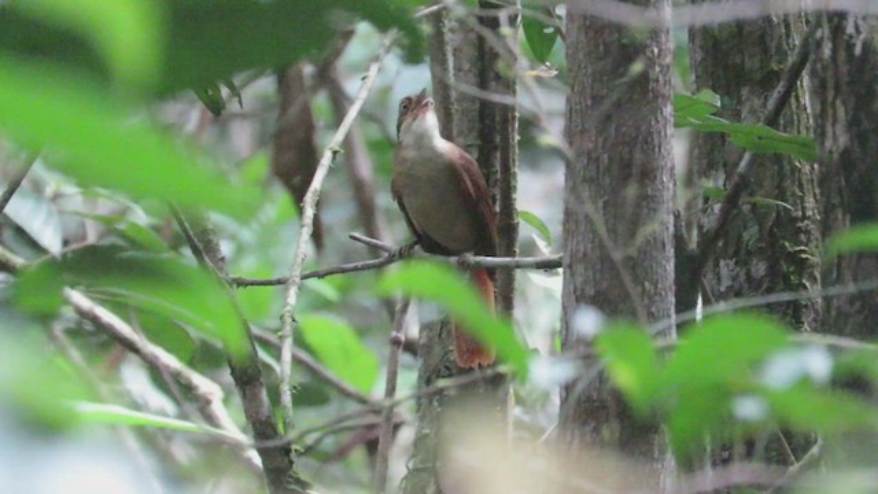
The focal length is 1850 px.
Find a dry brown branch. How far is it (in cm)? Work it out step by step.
Position in the image: (307, 233)
Endpoints: (288, 431), (387, 36)
Span in the image = √((387 − 288)² + (431 − 36)²) = 407 px
Real span ≈ 27.0 cm
Depth = focal length × real span / span in the image = 1850 × 27.0 / 407 = 122.7 cm
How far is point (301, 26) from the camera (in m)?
0.644
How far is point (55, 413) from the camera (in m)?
0.614
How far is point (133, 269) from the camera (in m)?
0.652
